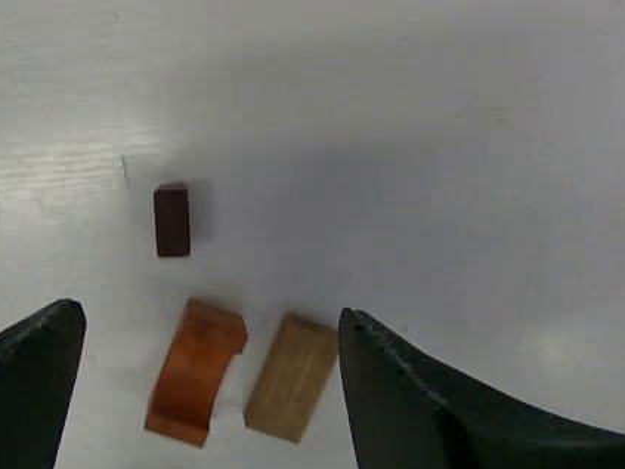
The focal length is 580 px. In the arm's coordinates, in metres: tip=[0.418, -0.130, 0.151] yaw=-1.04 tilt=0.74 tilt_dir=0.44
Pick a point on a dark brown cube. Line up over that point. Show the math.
Dark brown cube: at (173, 215)
Going straight down, the gripper lands at: (197, 247)
Offset right in the picture ≈ -0.011 m
Offset up in the picture ≈ 0.018 m
Picture right, in the arm's axes = (cos(yaw), sin(yaw)) = (cos(-1.04), sin(-1.04)) = (0.506, -0.862)
Picture up, in the arm's axes = (-sin(yaw), cos(yaw)) = (0.862, 0.506)
Move = offset right × picture right + offset up × picture up = -0.011 × (0.506, -0.862) + 0.018 × (0.862, 0.506) = (0.010, 0.019) m
New position = tip + move = (0.418, -0.130) + (0.010, 0.019) = (0.428, -0.111) m
Distance to move = √(0.010² + 0.019²) = 0.021 m
Lined up to begin with (within 0.02 m)? 0.021 ≥ 0.02, so no
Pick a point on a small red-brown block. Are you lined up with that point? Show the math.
Small red-brown block: at (212, 333)
Going straight down, the gripper lands at: (197, 247)
Offset right in the picture ≈ 0.006 m
Offset up in the picture ≈ -0.035 m
Picture right, in the arm's axes = (cos(yaw), sin(yaw)) = (cos(-1.04), sin(-1.04)) = (0.506, -0.862)
Picture up, in the arm's axes = (-sin(yaw), cos(yaw)) = (0.862, 0.506)
Move = offset right × picture right + offset up × picture up = 0.006 × (0.506, -0.862) + (-0.035) × (0.862, 0.506) = (-0.027, -0.023) m
New position = tip + move = (0.418, -0.130) + (-0.027, -0.023) = (0.391, -0.153) m
Distance to move = √((-0.027)² + (-0.023)²) = 0.035 m
Lined up (within 0.02 m)? 0.035 ≥ 0.02, so no
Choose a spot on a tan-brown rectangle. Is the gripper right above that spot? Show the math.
Tan-brown rectangle: at (297, 367)
Going straight down, the gripper lands at: (197, 247)
Offset right in the picture ≈ 0.049 m
Offset up in the picture ≈ -0.058 m
Picture right, in the arm's axes = (cos(yaw), sin(yaw)) = (cos(-1.04), sin(-1.04)) = (0.506, -0.862)
Picture up, in the arm's axes = (-sin(yaw), cos(yaw)) = (0.862, 0.506)
Move = offset right × picture right + offset up × picture up = 0.049 × (0.506, -0.862) + (-0.058) × (0.862, 0.506) = (-0.025, -0.072) m
New position = tip + move = (0.418, -0.130) + (-0.025, -0.072) = (0.393, -0.202) m
Distance to move = √((-0.025)² + (-0.072)²) = 0.076 m
Lined up (within 0.02 m)? 0.076 ≥ 0.02, so no
